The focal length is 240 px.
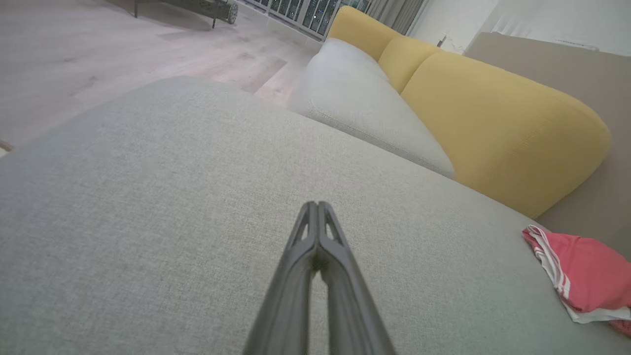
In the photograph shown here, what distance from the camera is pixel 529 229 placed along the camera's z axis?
0.450 meters

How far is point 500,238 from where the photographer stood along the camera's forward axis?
16.01 inches

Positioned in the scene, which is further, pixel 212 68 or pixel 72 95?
pixel 212 68

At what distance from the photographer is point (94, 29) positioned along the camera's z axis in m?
1.211

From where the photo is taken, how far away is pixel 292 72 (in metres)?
2.145

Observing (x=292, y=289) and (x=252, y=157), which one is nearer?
(x=292, y=289)

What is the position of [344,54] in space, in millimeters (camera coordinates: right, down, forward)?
(202, -922, 1652)

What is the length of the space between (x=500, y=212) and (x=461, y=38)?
192.0 cm

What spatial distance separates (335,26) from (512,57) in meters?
1.960

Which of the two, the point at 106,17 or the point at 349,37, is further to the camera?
the point at 349,37

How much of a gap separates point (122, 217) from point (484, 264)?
422mm

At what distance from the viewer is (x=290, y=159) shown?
1.071 feet

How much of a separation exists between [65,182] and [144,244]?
0.301 ft

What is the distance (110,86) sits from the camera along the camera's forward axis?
0.919 m

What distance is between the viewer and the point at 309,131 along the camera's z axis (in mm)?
424

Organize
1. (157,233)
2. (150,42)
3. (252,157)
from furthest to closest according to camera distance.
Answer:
1. (150,42)
2. (252,157)
3. (157,233)

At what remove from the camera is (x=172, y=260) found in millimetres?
181

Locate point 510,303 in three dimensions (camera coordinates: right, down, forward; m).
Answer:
(0.249, 0.148, 0.296)

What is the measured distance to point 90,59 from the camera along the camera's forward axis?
3.245ft

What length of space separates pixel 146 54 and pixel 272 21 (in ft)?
9.246

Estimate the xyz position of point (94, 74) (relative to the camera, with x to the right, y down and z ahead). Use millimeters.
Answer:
(-895, -462, 928)

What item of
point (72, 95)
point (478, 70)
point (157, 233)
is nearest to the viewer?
point (157, 233)

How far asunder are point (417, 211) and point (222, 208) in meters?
0.271
